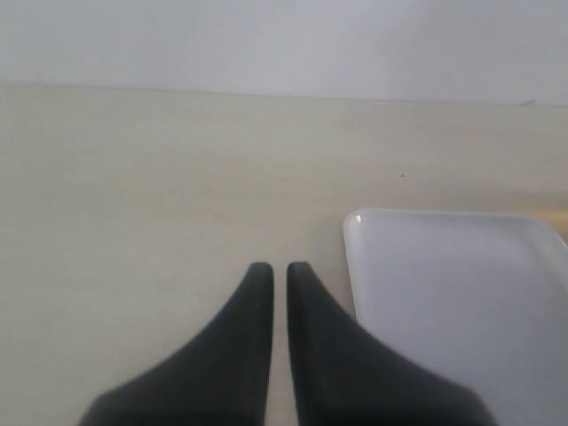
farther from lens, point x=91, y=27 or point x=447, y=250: point x=91, y=27
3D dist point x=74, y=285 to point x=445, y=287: 0.30 m
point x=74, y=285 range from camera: 0.35 m
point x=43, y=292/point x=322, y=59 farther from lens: point x=322, y=59
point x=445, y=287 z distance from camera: 0.36 m
